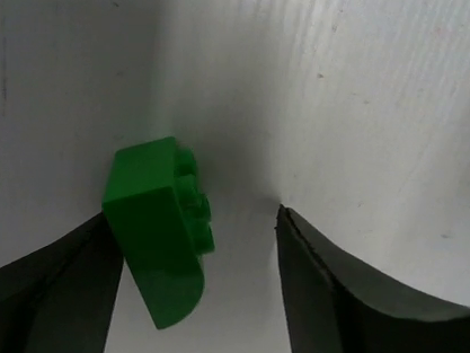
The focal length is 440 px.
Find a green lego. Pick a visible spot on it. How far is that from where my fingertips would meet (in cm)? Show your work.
Where the fingertips would meet: pixel (200, 216), depth ~ 14.9 cm
Green lego: pixel (157, 211), depth ~ 11.0 cm
Forward = object depth - fingertip depth = 11.0 - 14.9 = -3.9 cm
Right of the fingertips ~ -0.9 cm
Down from the fingertips ~ -0.6 cm
Straight-line distance = sqrt(forward**2 + right**2 + down**2) = sqrt((-3.9)**2 + (-0.9)**2 + (-0.6)**2) = 4.0 cm
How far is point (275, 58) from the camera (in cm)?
12.7
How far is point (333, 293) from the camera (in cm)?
7.9
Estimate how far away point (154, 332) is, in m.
0.174
